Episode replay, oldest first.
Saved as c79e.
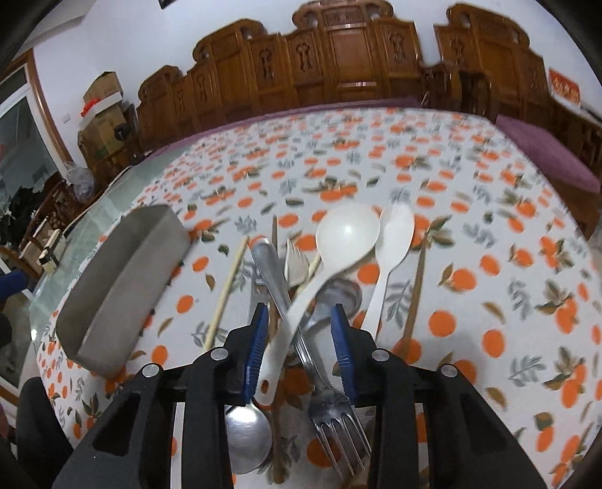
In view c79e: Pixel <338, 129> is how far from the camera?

404mm

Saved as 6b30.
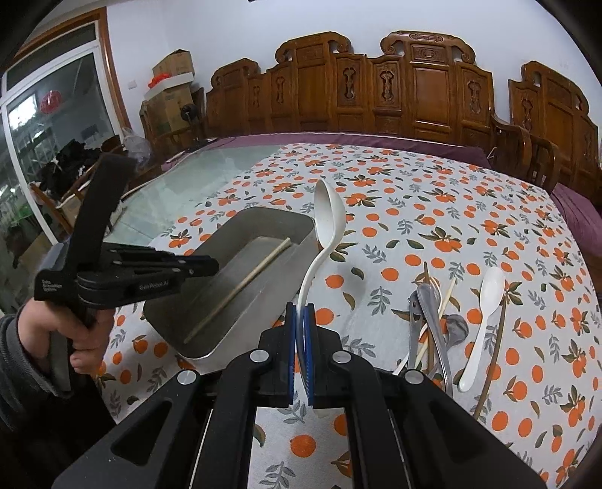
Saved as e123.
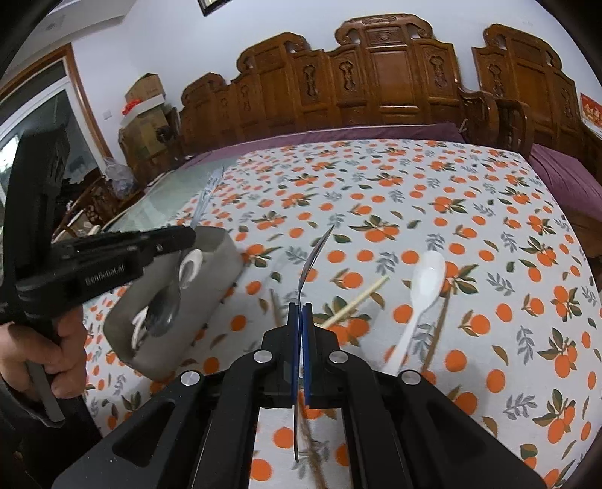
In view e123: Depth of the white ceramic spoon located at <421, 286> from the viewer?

199mm

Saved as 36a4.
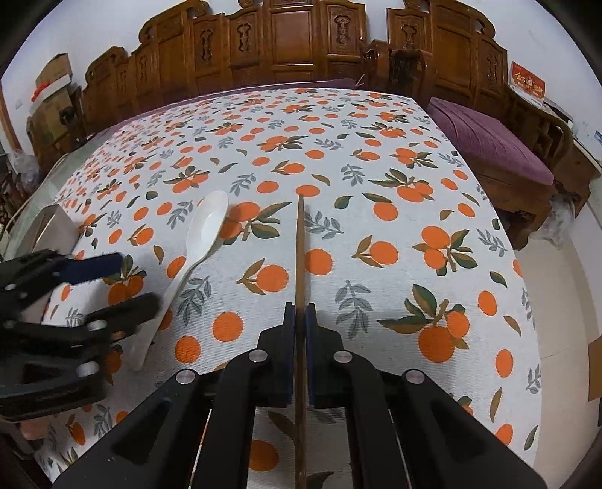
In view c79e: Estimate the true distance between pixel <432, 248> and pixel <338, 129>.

333mm

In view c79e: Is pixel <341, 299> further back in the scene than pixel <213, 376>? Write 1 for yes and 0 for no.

1

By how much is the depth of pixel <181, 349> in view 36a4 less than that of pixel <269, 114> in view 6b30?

1262mm

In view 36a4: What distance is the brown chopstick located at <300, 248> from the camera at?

158mm

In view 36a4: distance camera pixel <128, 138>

403mm

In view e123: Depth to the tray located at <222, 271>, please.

266mm

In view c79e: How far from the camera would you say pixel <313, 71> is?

917mm

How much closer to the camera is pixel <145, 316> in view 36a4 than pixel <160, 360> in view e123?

79mm

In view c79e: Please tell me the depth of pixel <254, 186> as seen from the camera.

314mm

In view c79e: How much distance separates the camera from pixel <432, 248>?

176mm

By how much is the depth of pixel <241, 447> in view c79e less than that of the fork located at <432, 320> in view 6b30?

79mm

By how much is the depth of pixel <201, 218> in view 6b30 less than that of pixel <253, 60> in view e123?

641mm

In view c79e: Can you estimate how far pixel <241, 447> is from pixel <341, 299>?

127mm

